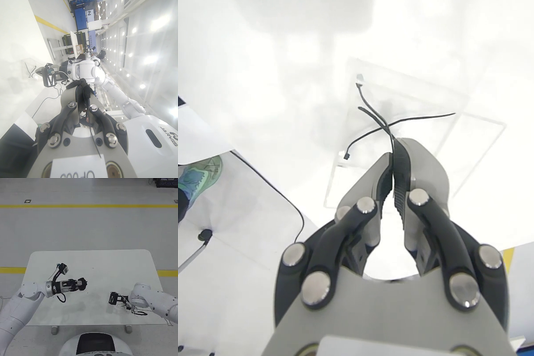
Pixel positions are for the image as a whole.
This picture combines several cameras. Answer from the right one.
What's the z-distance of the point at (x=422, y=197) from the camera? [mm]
It's 82 mm away.
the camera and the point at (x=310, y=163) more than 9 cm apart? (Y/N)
Y
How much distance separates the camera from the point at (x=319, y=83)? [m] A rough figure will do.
The depth is 0.13 m.
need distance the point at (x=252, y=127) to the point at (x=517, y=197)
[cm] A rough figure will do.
Just about 28 cm.
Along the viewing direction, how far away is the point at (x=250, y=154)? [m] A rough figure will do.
Somewhere near 0.18 m.
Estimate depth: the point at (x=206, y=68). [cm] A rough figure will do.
13 cm from the camera.
